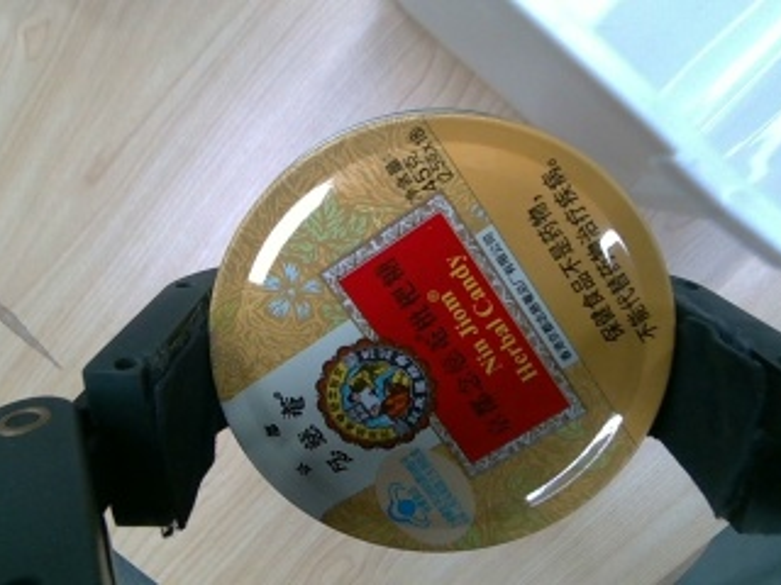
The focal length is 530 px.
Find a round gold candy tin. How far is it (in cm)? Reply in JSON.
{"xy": [442, 313], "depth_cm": 7.0}
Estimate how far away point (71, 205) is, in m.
0.260
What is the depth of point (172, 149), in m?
0.249
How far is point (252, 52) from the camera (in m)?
0.237
